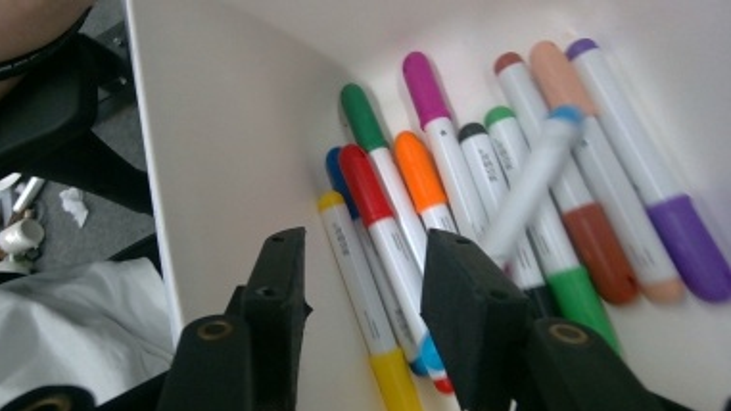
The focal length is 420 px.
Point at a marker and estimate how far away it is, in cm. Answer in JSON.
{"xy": [695, 254], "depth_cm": 17.2}
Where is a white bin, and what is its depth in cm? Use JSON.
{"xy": [246, 64], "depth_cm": 18.1}
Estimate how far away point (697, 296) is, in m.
0.173
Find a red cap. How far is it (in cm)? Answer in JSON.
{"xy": [353, 160], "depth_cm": 22.6}
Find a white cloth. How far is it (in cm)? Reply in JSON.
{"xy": [68, 327], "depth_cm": 34.7}
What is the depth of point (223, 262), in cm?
12.5
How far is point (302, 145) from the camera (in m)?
0.221
